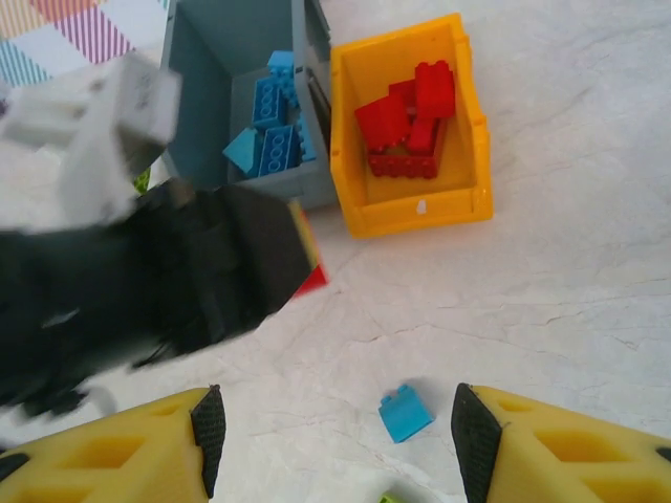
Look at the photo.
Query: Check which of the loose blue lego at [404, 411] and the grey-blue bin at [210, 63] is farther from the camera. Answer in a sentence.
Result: Seen from the camera, of the loose blue lego at [404, 411] and the grey-blue bin at [210, 63] the further one is the grey-blue bin.
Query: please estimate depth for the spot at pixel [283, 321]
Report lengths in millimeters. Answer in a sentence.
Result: The camera is separated from the spot at pixel [283, 321] by 385 mm.
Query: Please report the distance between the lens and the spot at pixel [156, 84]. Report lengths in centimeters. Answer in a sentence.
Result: Looking through the camera, the spot at pixel [156, 84] is about 18.2 cm away.
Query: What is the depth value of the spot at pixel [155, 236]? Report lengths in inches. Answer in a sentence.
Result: The camera sees the spot at pixel [155, 236] at a depth of 5.9 in.
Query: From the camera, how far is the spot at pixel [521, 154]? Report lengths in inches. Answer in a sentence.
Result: Measured from the camera, the spot at pixel [521, 154] is 14.6 in away.
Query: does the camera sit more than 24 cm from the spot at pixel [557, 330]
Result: yes
